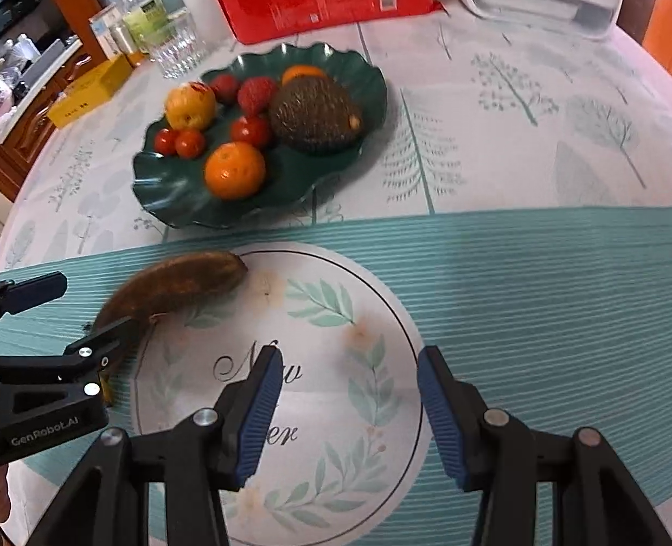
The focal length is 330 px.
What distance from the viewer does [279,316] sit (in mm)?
202

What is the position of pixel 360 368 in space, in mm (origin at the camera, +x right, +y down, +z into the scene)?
(13, 54, 181)

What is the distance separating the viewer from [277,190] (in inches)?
9.17

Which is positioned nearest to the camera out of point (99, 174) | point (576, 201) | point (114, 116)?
point (576, 201)

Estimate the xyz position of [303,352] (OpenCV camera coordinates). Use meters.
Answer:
(-0.019, 0.047, 0.190)

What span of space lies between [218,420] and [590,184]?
0.284 metres

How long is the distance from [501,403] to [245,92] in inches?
10.85

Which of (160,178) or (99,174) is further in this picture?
(99,174)

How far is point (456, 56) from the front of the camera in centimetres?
28.9

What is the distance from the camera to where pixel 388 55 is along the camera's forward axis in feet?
1.000

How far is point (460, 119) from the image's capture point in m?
0.245

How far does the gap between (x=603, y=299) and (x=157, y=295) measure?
292 mm

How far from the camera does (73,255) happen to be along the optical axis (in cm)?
26.9

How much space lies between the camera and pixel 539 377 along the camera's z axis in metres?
0.158

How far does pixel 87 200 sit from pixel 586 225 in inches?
19.21

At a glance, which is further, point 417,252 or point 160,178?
point 160,178

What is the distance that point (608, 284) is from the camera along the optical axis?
0.168 meters

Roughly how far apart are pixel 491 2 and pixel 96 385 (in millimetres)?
558

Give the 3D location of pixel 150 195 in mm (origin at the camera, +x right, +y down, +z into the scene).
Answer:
(-156, -64, 242)

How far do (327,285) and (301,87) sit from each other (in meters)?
0.137

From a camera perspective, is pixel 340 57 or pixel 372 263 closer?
pixel 372 263

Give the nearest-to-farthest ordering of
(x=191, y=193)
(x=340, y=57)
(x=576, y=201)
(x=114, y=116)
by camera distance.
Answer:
(x=576, y=201), (x=191, y=193), (x=340, y=57), (x=114, y=116)

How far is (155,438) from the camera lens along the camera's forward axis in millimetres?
69
